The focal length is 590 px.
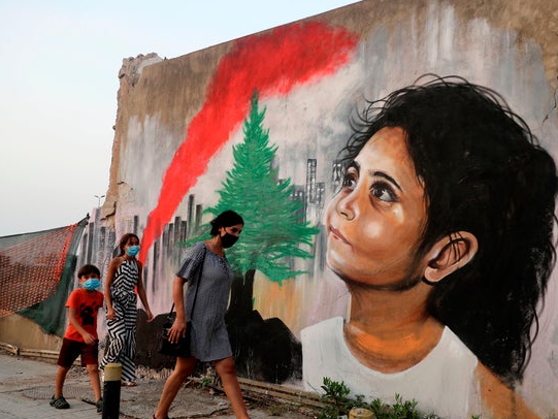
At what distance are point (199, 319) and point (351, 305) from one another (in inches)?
64.8

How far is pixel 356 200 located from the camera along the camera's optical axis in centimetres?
611

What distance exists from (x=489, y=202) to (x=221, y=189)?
3.45 meters

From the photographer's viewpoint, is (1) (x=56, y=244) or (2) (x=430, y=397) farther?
(1) (x=56, y=244)

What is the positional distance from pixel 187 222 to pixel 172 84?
2.01m

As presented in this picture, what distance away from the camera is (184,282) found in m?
5.21

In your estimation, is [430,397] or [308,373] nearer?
[430,397]

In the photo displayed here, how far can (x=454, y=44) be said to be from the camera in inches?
221

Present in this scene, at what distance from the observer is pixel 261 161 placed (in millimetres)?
7104

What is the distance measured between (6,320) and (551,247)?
9356mm

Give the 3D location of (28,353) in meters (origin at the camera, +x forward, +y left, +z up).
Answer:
(9.95, 4.22, -2.42)

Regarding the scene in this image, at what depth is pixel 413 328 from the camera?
5.57 m

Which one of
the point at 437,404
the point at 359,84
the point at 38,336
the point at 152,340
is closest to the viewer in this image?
the point at 437,404

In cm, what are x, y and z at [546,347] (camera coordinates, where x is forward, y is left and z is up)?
(480, -216, -112)

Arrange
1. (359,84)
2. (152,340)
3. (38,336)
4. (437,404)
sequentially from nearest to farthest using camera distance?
(437,404), (359,84), (152,340), (38,336)

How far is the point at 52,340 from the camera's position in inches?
383

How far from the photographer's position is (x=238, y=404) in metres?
5.09

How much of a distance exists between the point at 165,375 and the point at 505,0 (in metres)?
5.86

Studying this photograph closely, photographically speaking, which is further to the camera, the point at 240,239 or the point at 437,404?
the point at 240,239

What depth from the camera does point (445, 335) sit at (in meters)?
5.35

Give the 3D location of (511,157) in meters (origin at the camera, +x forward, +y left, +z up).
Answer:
(5.16, -2.01, 0.45)

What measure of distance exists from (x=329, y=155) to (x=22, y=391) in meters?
4.53

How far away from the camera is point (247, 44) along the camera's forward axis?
7.43m
